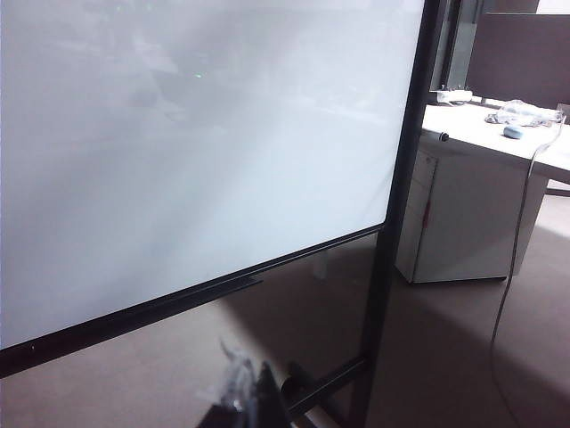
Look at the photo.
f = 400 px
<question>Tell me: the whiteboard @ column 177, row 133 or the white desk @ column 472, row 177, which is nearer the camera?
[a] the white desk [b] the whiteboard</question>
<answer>b</answer>
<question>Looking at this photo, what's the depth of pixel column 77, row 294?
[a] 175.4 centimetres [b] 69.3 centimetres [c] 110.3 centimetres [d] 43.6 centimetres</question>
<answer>d</answer>
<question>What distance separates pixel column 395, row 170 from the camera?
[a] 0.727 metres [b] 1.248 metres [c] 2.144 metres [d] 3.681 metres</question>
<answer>a</answer>
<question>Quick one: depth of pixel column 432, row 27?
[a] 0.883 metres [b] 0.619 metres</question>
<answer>b</answer>
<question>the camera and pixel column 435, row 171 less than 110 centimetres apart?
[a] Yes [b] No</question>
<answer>b</answer>
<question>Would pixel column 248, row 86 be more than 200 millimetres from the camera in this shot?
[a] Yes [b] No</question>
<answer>a</answer>
